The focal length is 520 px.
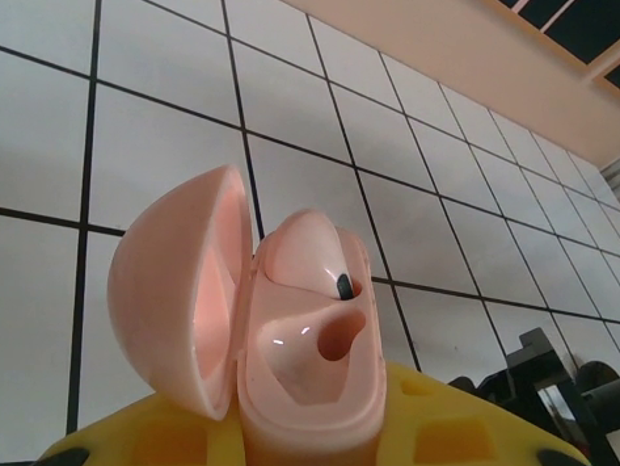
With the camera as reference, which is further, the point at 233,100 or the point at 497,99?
the point at 497,99

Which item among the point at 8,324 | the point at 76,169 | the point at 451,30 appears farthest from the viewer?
the point at 451,30

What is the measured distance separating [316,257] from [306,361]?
1.6cm

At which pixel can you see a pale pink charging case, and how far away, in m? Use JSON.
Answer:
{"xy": [319, 393], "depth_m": 0.074}

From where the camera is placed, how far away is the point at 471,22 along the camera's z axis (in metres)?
0.558

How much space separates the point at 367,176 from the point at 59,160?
23.1 cm

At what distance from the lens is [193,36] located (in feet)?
1.203

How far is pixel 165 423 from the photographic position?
69 millimetres

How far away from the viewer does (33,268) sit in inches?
8.26

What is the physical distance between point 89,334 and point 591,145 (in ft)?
2.682

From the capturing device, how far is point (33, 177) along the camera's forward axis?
23.1 centimetres

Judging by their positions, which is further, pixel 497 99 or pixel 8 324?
pixel 497 99

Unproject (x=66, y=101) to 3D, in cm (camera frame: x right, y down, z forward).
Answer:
(-12.9, -6.9, 26.5)

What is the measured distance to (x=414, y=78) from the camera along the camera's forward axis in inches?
22.90

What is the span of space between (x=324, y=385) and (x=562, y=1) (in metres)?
0.622

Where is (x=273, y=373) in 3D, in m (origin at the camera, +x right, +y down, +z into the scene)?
(-0.005, 0.019, 0.072)

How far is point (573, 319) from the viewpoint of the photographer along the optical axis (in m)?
0.487

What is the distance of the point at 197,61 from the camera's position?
13.91 inches
